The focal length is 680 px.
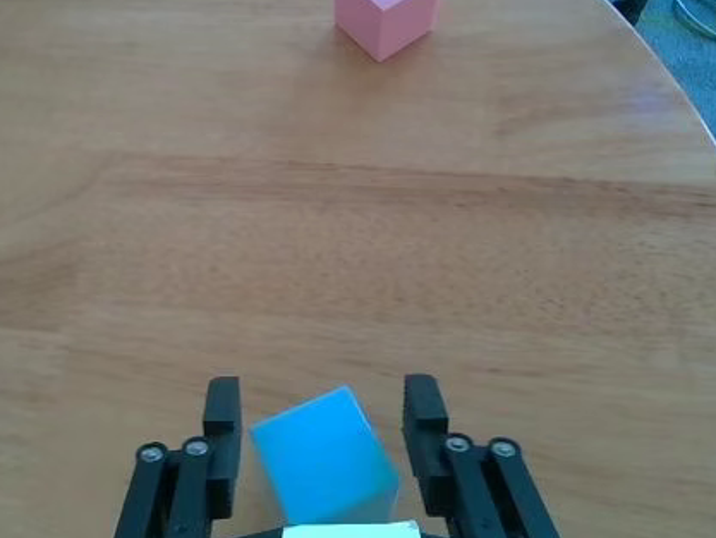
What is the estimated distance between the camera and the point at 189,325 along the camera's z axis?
22.8cm

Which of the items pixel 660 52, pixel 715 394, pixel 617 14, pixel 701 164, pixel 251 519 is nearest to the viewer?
pixel 251 519

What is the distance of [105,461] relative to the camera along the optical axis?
0.209 meters

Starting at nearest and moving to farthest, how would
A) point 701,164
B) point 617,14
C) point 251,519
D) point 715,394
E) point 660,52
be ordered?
point 251,519
point 715,394
point 701,164
point 617,14
point 660,52

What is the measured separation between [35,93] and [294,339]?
15.5cm

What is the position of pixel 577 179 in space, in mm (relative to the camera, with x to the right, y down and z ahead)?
(80, -33, 255)

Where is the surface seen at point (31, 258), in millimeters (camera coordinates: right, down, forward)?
(-120, -3, 236)

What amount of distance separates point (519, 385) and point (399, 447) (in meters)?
0.043

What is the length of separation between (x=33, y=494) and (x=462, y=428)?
0.135 m

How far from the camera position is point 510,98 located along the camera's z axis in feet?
0.885

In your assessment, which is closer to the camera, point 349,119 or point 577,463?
point 577,463

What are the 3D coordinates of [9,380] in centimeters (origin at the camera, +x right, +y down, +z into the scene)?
(-11.8, 3.8, 21.8)

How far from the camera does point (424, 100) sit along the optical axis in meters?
0.269

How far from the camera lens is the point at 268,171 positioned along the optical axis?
0.834ft

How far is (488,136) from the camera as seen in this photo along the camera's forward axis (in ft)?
0.861

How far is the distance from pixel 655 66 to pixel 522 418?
155 millimetres

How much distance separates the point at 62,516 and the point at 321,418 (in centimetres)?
9.6

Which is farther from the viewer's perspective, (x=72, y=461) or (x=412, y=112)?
(x=412, y=112)

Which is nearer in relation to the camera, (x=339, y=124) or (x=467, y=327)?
(x=467, y=327)

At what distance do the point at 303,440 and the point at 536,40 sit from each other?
19.9 cm

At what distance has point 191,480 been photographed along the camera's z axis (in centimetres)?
13.1

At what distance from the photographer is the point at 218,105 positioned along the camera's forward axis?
0.266 meters

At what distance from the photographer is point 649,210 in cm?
25.1
